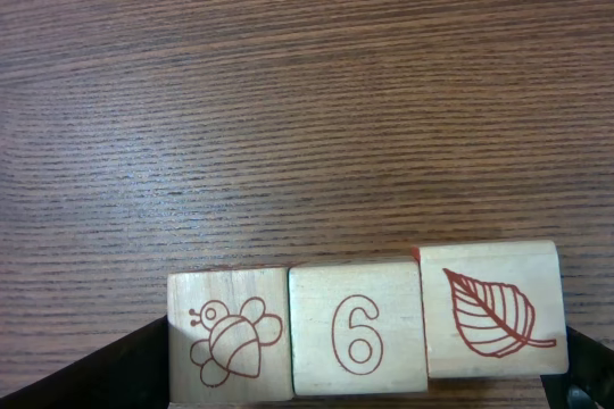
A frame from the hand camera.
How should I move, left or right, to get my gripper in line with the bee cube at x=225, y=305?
left
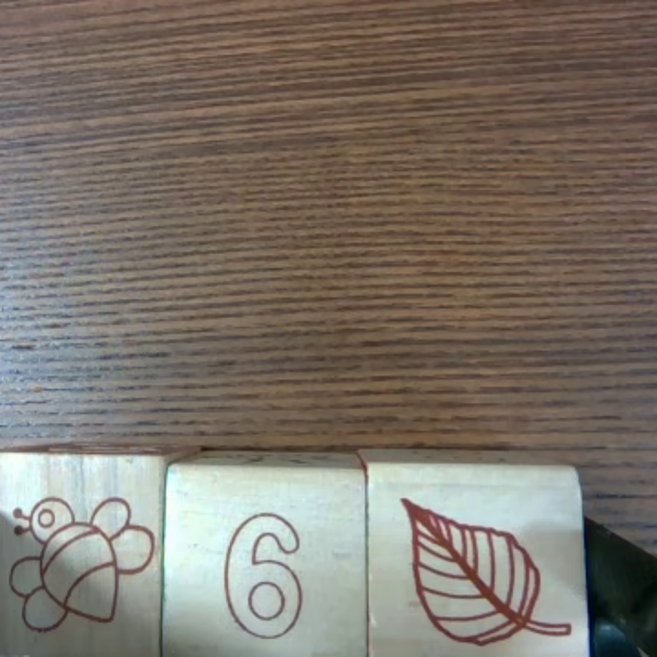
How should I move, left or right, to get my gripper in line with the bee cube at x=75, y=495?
left
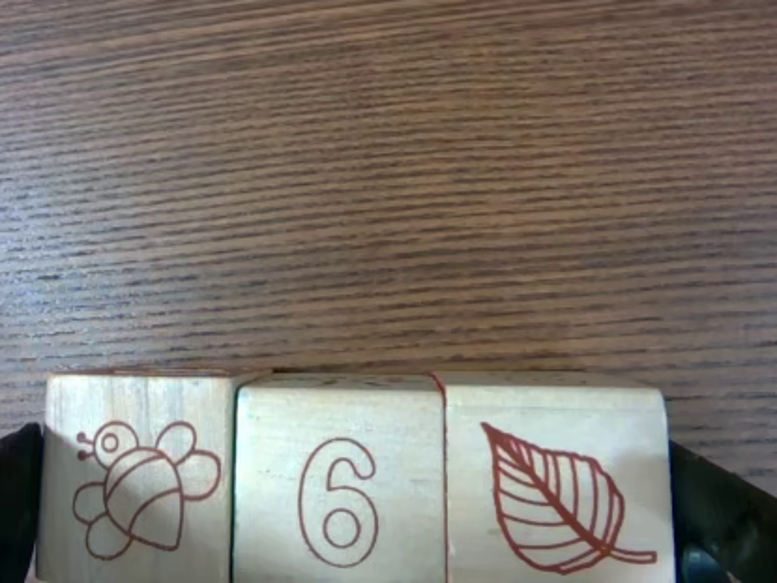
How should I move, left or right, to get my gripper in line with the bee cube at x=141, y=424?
left
